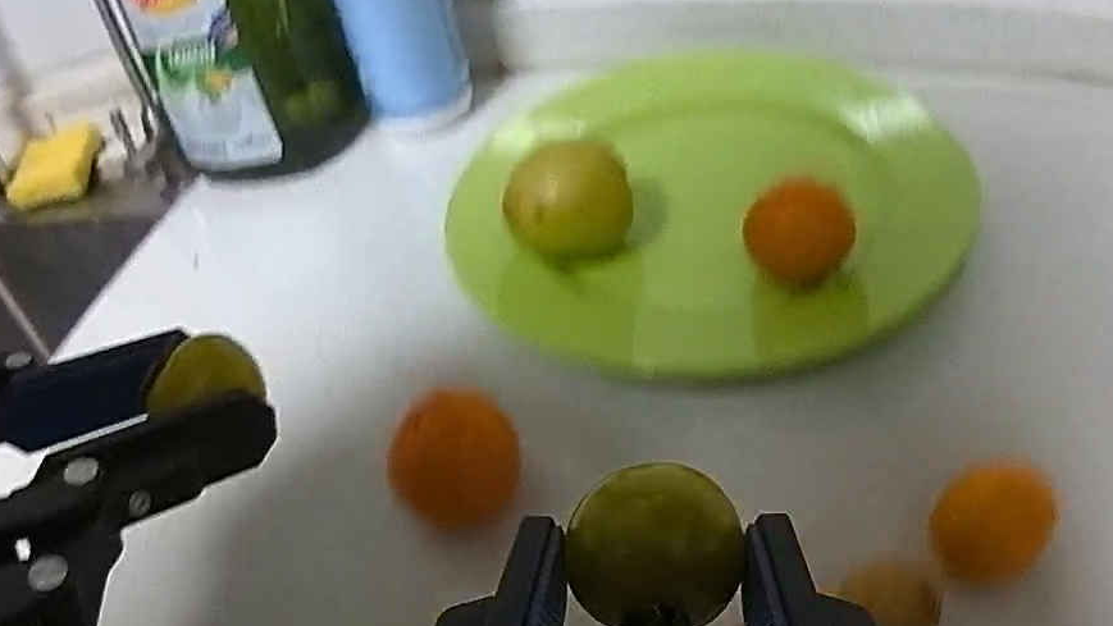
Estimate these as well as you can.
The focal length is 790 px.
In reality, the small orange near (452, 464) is 0.040 metres wide.
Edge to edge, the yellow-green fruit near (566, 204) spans 0.048 metres.
